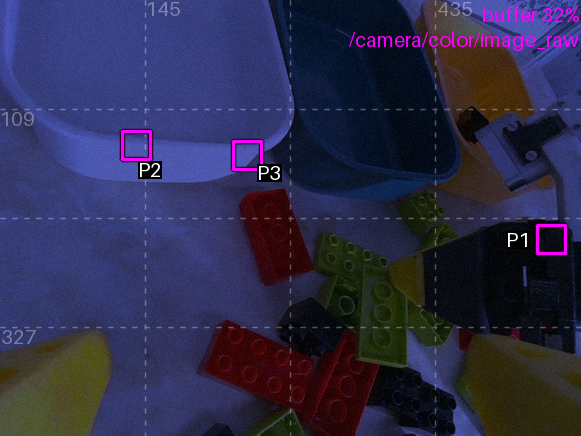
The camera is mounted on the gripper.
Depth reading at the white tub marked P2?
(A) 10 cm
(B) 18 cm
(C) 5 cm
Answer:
(B)
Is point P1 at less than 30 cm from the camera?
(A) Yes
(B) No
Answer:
(A)
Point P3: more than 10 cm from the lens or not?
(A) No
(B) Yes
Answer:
(B)
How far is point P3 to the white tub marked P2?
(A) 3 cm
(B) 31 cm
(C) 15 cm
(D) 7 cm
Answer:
(D)
